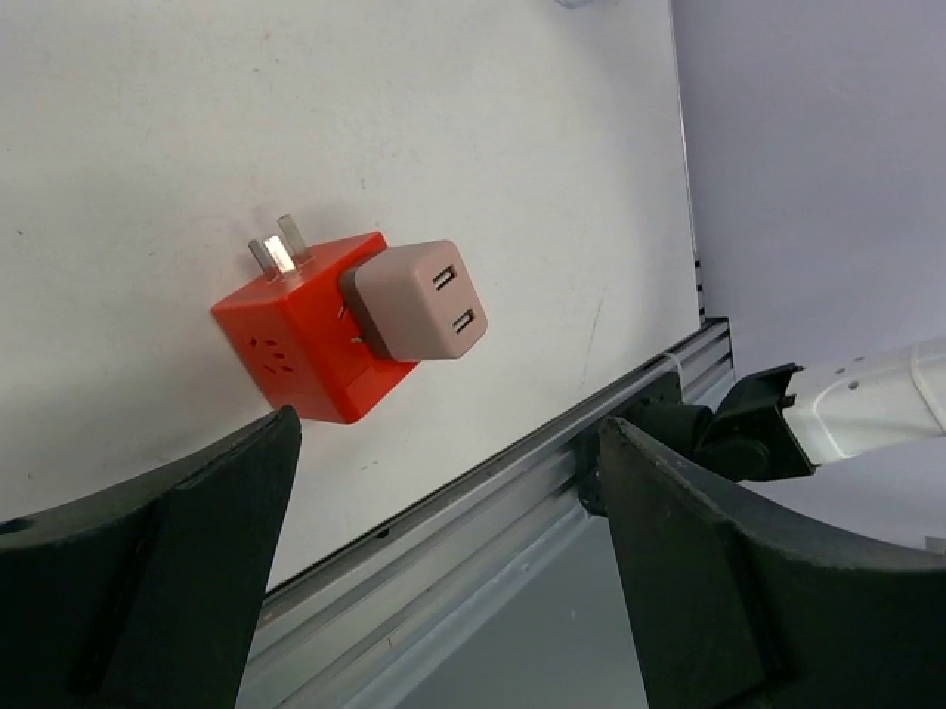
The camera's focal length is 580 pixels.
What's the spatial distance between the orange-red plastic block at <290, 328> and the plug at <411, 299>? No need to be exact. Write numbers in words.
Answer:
five centimetres
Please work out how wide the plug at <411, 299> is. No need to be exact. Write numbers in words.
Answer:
five centimetres
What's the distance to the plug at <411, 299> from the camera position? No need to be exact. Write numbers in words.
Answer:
twenty centimetres
